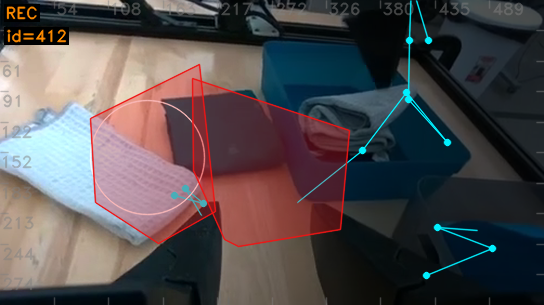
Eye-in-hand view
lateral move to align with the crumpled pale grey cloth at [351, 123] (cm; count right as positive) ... 12.3
